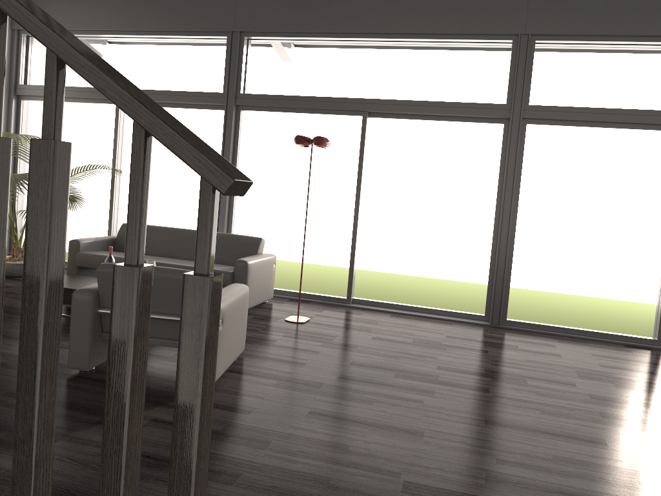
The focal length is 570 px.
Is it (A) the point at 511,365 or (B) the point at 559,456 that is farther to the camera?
(A) the point at 511,365

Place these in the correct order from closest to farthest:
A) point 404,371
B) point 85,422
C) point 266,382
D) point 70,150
point 70,150
point 85,422
point 266,382
point 404,371

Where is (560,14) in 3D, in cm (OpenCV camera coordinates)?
(234, -215, 581)

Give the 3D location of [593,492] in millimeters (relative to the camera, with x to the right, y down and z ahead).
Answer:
(1206, 1222, 2623)

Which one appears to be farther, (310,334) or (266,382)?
(310,334)

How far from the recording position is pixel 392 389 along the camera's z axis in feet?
12.5

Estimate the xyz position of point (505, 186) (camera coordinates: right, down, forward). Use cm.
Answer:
(183, -41, 601)

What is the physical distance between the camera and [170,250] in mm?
6513

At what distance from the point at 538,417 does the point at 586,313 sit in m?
4.39

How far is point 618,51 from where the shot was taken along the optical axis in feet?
24.4

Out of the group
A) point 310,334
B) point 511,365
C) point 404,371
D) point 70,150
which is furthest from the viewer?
point 310,334

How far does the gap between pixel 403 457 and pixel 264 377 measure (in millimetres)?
1298

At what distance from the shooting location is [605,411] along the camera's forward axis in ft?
12.3

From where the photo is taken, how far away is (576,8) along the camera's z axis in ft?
18.9

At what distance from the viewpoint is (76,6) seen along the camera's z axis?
7.28 metres

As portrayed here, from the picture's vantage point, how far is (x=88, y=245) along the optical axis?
20.6 ft

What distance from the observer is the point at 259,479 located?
2.48 meters

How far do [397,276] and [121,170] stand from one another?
4623 millimetres

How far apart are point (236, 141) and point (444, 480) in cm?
505

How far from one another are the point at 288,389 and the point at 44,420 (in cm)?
284

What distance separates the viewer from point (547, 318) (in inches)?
268

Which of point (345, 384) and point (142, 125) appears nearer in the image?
point (142, 125)

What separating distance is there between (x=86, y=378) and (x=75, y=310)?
0.42m
